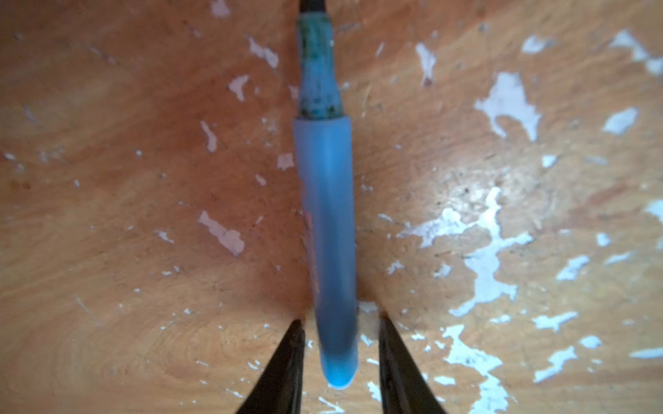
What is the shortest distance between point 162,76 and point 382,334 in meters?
0.107

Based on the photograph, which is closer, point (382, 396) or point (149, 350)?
point (382, 396)

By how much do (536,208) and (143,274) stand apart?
0.148 meters

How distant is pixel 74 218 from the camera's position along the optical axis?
0.091m

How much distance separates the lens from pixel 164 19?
6.1 cm

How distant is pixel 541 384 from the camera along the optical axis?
10.0 centimetres

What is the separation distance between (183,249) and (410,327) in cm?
9.5

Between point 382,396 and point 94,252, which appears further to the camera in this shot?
point 94,252

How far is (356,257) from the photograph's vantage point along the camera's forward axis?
0.084m

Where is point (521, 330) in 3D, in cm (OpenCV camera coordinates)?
(7.1, 4.7, 8.9)

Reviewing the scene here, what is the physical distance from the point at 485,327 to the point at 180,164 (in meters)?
0.125

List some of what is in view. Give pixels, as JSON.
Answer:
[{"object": "blue pen", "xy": [328, 233]}]

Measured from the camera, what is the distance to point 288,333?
0.085 metres

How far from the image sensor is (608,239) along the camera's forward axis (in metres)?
0.071

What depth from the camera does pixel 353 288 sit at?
0.268 feet

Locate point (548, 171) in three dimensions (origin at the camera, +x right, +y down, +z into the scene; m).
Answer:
(0.060, -0.007, 0.066)

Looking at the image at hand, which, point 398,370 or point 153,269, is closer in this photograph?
point 398,370

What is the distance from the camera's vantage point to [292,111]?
0.218 ft
